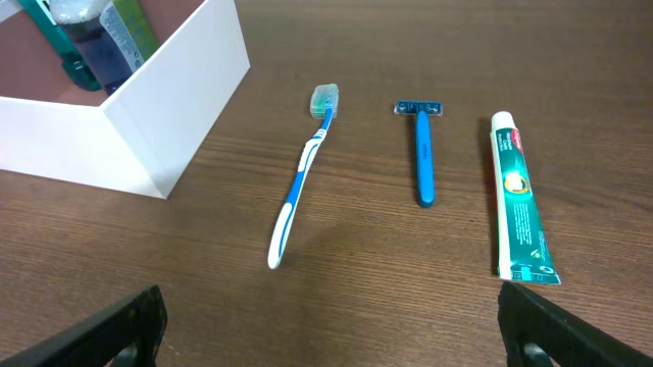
> In a list sorted by increasing x-coordinate, would an object exactly at the image centre come before or after the teal Colgate toothpaste tube?
before
> If the robot was trying to centre the teal Colgate toothpaste tube, did its aim overshoot to the right?
no
